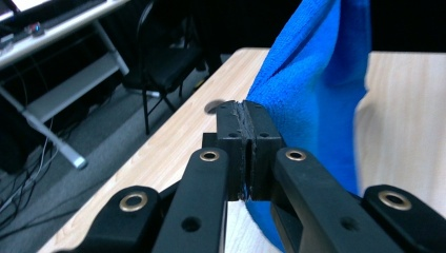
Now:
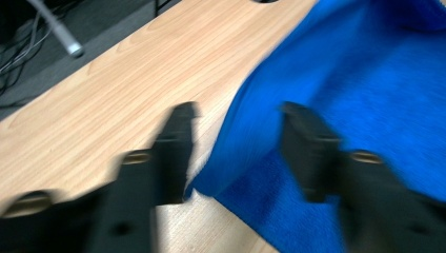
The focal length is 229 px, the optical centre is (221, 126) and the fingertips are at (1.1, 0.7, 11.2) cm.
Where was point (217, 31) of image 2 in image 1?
[190, 137]
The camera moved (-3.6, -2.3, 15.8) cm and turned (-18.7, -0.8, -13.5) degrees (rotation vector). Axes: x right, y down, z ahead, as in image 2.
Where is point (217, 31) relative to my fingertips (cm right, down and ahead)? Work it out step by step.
Match in image 1: (190, 137)
Lens distortion: small
With the camera's turn undone = (190, 137) rotated by (18.7, 0.8, 13.5) degrees = (199, 54)
Shift in y = 54 - 31 = 23 px
Pixels from centre = 54 - 126 = -72 px
Depth = (focal length · move down - pixels from centre · move ahead) / shift = (229 · (-2.3) - (-72) · 15.8) / 23 = (-526.7 - (-1137.6)) / 23 = 610.9 / 23 = 26.6 cm
Right of the camera = (x - centre x) · depth / focal length = (217 - 221) · 26.6 / 229 = -0.5 cm
Down from the camera = (y - centre y) · depth / focal length = (31 - 126) · 26.6 / 229 = -11.0 cm
Offset = (right, down, depth) - fingertips = (-0.5, -11.0, 26.6) - (1.1, 0.7, 11.2) = (-1.6, -11.7, 15.4) cm
Between the fingers? no
